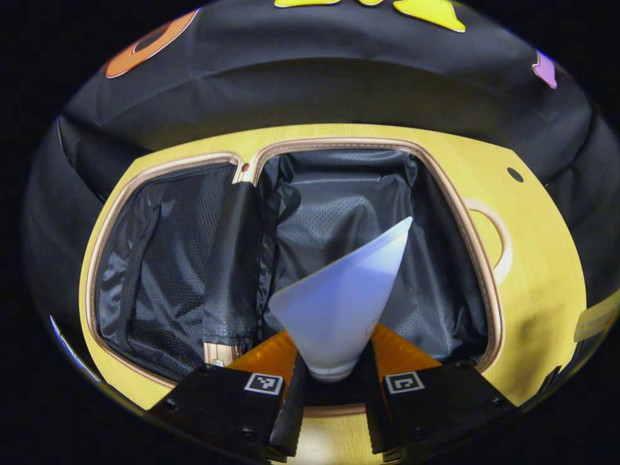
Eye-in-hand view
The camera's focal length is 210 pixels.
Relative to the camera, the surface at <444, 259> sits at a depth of 6.6 in.
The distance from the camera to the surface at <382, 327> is 4.6 in.
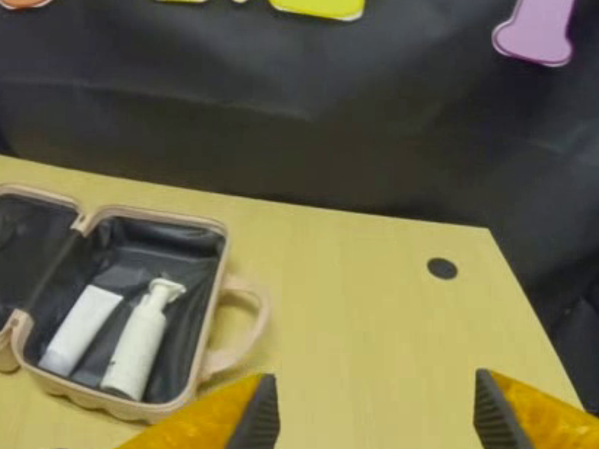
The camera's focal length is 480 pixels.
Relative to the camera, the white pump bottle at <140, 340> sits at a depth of 20.4 in.
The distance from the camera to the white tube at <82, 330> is 20.7 in.
